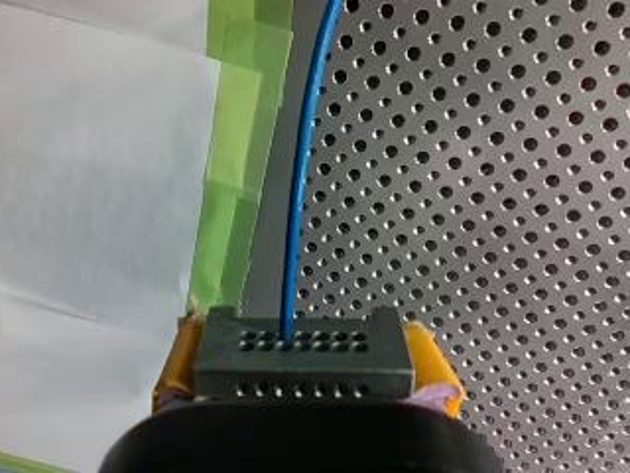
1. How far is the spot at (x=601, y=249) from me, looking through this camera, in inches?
15.4in
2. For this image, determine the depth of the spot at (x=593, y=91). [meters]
0.348m
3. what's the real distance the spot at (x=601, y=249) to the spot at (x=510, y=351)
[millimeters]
98mm
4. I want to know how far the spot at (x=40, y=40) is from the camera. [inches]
15.1in
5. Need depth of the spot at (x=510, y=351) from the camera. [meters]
0.436m
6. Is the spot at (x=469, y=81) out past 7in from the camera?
yes
